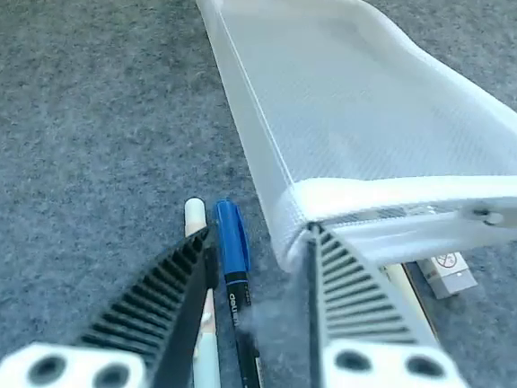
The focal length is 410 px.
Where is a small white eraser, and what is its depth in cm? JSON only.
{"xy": [445, 270], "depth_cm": 20.7}
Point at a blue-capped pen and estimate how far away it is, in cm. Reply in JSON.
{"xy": [232, 248], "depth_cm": 21.4}
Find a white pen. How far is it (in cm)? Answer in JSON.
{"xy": [196, 221], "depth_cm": 22.2}
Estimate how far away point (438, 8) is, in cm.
33.7
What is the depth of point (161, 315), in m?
0.091
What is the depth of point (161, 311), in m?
0.092
